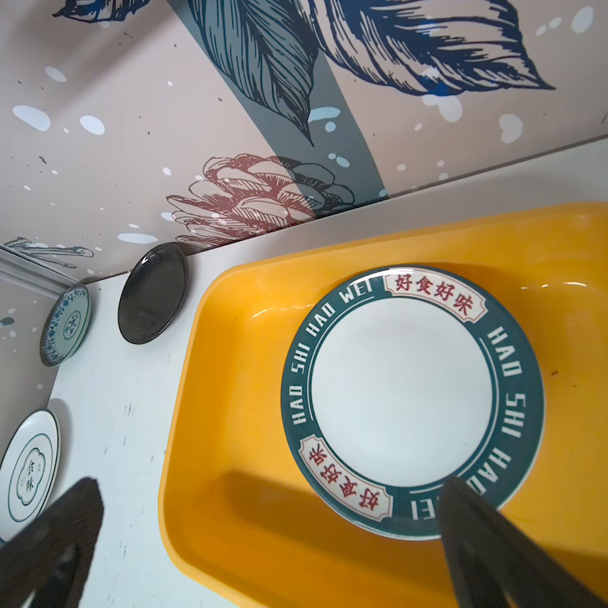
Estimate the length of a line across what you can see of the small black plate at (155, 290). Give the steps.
Actual size ~ 15.1 cm
Edges: (131, 342), (176, 243)
Apparent size = sqrt((176 - 131)**2 + (342 - 243)**2) = 109 px
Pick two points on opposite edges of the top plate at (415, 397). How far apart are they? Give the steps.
Actual size ~ 18.1 cm
Edges: (295, 459), (527, 340)
Apparent size = sqrt((527 - 295)**2 + (459 - 340)**2) = 261 px
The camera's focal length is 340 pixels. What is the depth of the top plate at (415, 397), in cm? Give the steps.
Distance = focal length * actual size / apparent size = 340 * 18.1 / 261 = 23.6 cm
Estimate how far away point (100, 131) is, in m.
0.36
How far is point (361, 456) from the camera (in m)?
0.26
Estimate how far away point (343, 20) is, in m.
0.24
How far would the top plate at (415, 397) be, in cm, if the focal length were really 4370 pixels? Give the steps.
Distance = focal length * actual size / apparent size = 4370 * 18.1 / 261 = 303.1 cm
